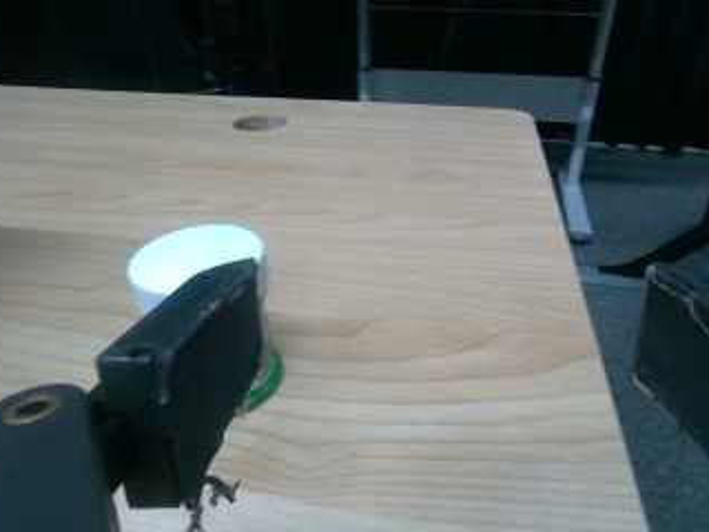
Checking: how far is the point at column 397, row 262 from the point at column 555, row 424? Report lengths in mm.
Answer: Best guess: 113 millimetres.
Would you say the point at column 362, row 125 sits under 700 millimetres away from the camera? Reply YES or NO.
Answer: YES.
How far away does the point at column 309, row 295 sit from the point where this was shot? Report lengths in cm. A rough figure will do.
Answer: 22 centimetres from the camera.
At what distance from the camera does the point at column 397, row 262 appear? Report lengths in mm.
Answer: 244 millimetres.
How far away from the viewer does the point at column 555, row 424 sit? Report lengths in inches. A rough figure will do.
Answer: That's 6 inches.
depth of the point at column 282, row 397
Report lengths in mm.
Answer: Close to 174 millimetres.
